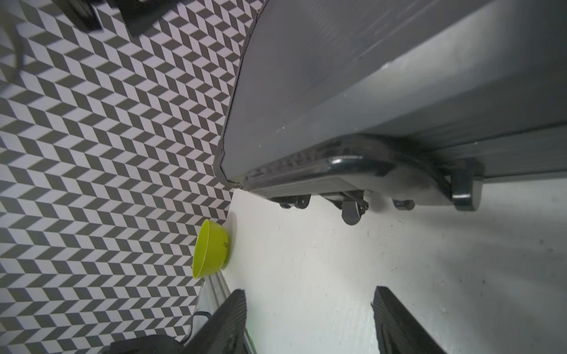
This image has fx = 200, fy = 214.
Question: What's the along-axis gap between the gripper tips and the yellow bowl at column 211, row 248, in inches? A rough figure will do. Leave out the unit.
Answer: 9

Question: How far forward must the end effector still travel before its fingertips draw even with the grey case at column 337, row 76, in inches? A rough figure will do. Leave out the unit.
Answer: 1

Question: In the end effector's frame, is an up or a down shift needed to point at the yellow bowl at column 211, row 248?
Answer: down

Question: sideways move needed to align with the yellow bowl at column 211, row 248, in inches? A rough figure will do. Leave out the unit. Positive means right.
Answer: -6

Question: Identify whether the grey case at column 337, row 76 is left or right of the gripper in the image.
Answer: right

